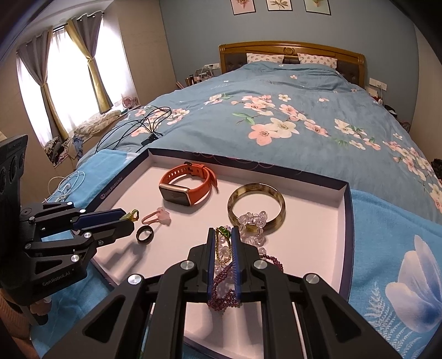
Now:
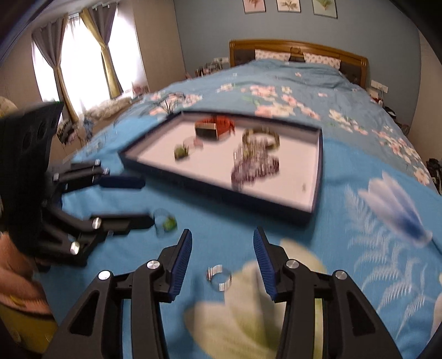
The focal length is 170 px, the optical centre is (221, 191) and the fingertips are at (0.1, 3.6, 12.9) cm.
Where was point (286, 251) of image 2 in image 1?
out of view
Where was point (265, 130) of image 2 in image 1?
[263, 187]
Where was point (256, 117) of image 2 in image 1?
[248, 164]
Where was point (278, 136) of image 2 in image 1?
[282, 198]
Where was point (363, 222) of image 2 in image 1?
[382, 335]
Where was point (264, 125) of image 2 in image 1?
[260, 176]
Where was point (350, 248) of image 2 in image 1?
out of view
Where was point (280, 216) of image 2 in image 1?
out of view
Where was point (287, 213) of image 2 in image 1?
out of view
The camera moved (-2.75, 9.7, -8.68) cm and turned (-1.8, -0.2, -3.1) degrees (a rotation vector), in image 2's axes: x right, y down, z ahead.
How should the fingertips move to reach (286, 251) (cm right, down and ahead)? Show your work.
Same point in image 1: out of view, so can't triangulate
Depth by eye ≈ 14.1 cm
Right of the camera ≈ 5.9 cm
Down from the camera ≈ 5.5 cm
From the fingertips = (right, down, depth) − fingertips = (5.9, 5.5, 14.1) − (0.1, 3.6, 12.9) = (5.8, 1.9, 1.2) cm
Would the fingertips close on that exact spot? no
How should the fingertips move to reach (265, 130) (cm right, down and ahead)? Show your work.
Same point in image 1: (263, 187)
Lens distortion: too large to triangulate
Depth by eye ≈ 27.8 cm
Right of the camera ≈ 7.6 cm
Down from the camera ≈ -10.7 cm
From the fingertips = (right, down, depth) − fingertips = (7.6, -10.7, 27.8) − (0.1, 3.6, 12.9) = (7.5, -14.3, 14.9) cm
Would the fingertips close on that exact spot? no
